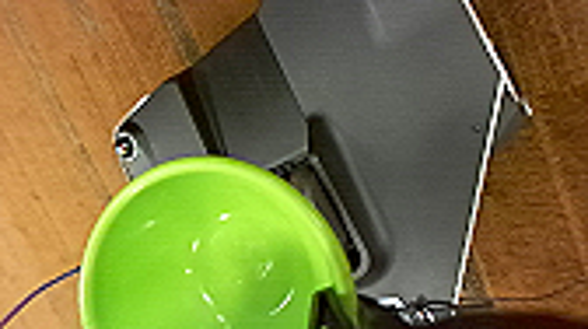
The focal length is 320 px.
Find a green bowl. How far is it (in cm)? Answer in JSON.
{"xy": [211, 250], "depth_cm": 15.8}
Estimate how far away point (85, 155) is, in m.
1.126
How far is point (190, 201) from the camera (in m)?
0.146
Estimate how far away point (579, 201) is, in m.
0.584
